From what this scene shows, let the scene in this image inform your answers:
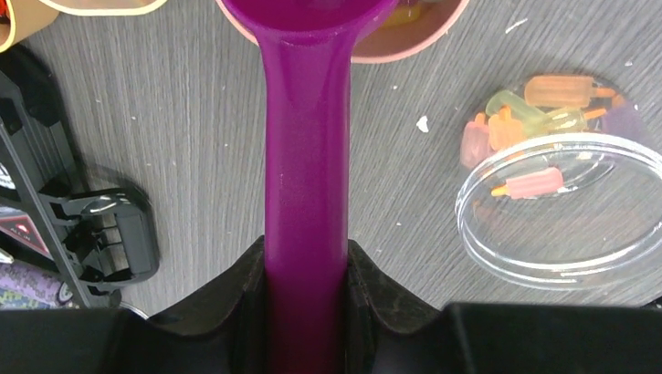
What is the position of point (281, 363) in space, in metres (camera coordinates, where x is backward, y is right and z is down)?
(-0.104, -0.013, 0.047)

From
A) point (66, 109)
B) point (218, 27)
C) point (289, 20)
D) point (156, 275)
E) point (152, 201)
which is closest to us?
point (289, 20)

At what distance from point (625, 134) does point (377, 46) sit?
133mm

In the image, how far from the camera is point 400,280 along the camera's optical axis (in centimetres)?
32.2

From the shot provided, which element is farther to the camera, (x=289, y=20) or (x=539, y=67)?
(x=539, y=67)

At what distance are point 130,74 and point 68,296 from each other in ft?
0.876

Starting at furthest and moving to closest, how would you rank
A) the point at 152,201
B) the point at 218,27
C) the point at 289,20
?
the point at 152,201
the point at 218,27
the point at 289,20

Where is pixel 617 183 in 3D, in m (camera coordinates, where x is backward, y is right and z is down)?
(-0.219, 0.154, -0.002)

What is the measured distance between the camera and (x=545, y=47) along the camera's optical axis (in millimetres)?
183

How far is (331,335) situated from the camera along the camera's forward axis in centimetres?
10.4

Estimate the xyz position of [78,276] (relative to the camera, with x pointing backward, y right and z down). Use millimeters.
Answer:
(-358, -238, 85)

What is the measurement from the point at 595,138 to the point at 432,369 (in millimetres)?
146

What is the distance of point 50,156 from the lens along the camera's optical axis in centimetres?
27.7

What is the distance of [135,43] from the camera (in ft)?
0.759

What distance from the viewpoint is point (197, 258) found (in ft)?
1.237

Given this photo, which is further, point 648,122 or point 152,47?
point 152,47

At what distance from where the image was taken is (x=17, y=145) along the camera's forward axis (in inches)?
9.65

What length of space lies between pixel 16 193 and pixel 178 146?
0.140 metres

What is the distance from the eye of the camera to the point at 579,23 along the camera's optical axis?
0.568 feet

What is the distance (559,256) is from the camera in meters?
0.264

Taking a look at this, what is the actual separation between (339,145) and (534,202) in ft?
0.594

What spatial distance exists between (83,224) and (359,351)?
1.118 ft

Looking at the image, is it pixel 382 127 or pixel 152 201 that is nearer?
pixel 382 127
